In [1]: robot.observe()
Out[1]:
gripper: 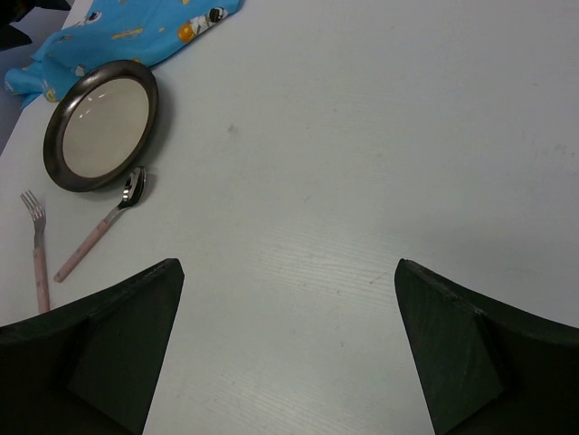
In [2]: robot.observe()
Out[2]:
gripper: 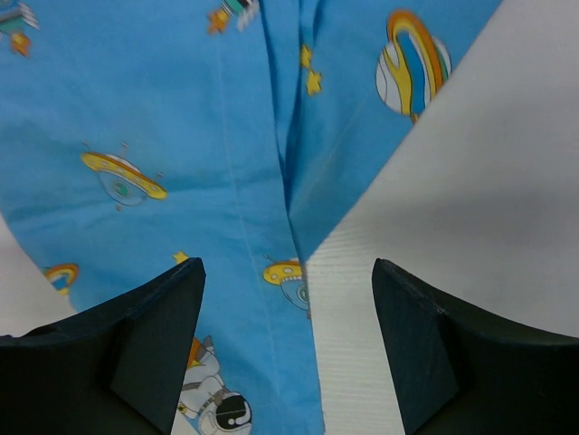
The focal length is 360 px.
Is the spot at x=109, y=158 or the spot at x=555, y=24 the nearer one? The spot at x=555, y=24
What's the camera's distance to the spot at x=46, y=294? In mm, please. 300 millimeters
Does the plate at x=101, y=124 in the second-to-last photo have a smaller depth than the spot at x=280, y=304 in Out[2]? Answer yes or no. No
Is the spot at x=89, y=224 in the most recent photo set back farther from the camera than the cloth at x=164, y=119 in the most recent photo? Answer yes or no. Yes
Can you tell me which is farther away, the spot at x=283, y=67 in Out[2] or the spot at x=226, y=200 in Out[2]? The spot at x=226, y=200 in Out[2]
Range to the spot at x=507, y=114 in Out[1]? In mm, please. 364 millimeters
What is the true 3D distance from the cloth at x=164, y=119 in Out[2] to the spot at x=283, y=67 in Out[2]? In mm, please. 84 millimeters
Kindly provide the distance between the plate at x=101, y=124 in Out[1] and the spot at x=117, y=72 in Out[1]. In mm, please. 88 millimeters
